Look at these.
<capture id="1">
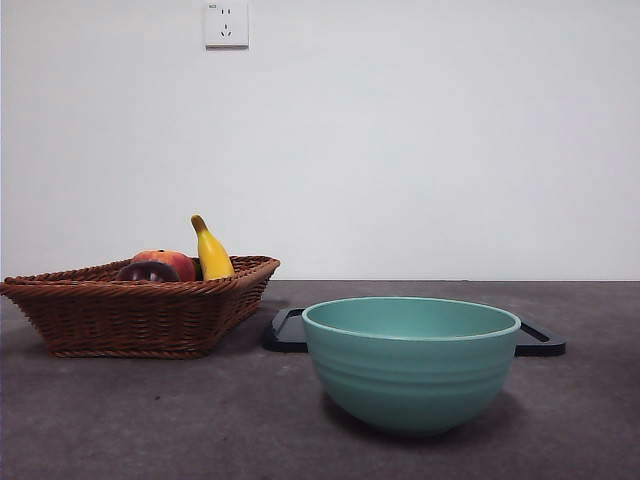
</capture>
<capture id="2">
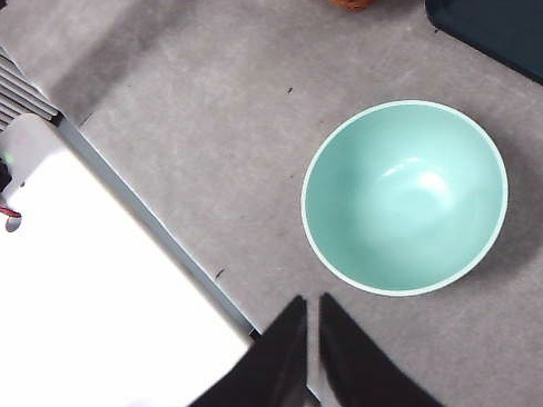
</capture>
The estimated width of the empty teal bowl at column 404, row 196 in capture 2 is 11.7 cm.
